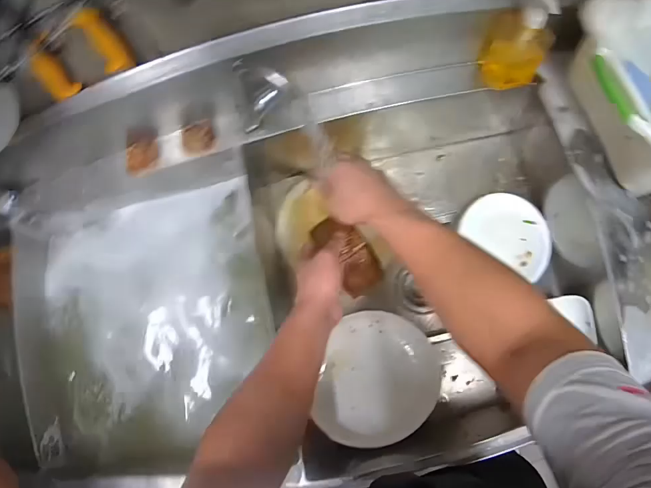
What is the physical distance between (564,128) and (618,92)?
0.597 ft

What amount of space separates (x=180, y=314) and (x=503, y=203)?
65.7 cm

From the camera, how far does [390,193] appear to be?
1.612 feet

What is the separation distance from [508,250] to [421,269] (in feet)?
1.319

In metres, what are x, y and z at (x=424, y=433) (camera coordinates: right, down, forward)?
(0.157, 0.298, 0.586)

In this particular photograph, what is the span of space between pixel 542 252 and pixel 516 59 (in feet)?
1.223

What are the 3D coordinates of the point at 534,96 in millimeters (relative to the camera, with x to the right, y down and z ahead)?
(386, -267, 650)

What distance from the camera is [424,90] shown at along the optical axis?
67.8cm

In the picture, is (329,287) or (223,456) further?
(329,287)

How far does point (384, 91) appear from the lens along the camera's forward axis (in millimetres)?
660

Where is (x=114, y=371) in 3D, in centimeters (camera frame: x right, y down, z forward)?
(-41.5, 25.5, 71.2)

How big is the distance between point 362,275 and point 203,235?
0.333m

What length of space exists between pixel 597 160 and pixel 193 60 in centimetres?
66.5

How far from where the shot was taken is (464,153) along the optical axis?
0.809 metres

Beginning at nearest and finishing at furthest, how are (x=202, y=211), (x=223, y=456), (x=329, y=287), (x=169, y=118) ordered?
(x=223, y=456)
(x=329, y=287)
(x=169, y=118)
(x=202, y=211)

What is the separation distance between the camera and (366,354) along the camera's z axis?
0.671 m

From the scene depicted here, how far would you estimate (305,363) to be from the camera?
1.466 feet

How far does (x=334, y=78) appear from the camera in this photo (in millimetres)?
620

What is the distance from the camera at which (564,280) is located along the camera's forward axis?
2.376 feet

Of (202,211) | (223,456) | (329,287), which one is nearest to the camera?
(223,456)

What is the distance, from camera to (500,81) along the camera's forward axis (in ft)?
2.034

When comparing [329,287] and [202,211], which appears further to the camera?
[202,211]

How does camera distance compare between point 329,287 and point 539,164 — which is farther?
point 539,164
